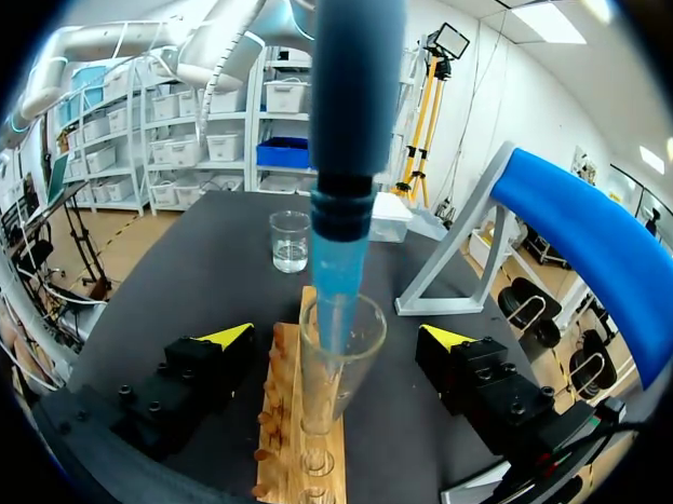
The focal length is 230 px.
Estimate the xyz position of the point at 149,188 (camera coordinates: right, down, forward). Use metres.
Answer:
(-1.857, -0.620, 1.629)

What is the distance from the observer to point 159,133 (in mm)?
1676

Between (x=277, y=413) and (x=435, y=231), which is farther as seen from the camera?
(x=435, y=231)

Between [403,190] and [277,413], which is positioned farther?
[403,190]

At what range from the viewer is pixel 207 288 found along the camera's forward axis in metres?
0.308

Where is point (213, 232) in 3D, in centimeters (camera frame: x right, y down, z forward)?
(-25.9, -4.0, 43.0)

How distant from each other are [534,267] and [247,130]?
10.954 feet

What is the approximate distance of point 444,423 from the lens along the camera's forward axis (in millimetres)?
183

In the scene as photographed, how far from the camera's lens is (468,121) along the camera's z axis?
1837 millimetres

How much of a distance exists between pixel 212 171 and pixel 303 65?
1344mm

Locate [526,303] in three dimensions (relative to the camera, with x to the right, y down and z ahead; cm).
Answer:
(85.7, 24.0, 74.3)

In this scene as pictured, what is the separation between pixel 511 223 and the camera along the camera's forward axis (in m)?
0.238

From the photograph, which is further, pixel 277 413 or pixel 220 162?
pixel 220 162

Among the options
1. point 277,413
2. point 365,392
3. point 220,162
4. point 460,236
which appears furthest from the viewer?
point 220,162

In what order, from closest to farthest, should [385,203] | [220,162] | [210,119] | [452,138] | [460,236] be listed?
[460,236], [385,203], [210,119], [220,162], [452,138]

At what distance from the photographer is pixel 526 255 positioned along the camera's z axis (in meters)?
2.204

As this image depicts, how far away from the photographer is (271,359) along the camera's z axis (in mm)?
210

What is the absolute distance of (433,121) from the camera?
5.017ft

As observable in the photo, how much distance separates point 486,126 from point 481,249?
1.417 metres

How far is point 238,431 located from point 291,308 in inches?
7.28

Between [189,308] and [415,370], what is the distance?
318 millimetres

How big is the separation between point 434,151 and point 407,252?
209.1 cm

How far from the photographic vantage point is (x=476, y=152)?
6.680 feet
